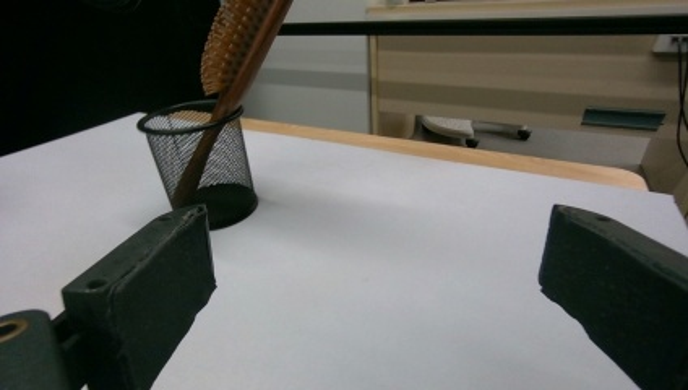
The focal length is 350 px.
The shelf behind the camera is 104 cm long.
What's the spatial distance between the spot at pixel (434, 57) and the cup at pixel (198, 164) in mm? 1259 mm.
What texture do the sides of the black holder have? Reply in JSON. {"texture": "mesh"}
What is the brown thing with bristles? A hairbrush
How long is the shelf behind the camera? 104 cm
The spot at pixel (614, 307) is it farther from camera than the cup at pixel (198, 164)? No.
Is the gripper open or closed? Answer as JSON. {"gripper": "open"}
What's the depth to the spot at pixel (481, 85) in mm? 1328 mm.
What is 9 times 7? 63
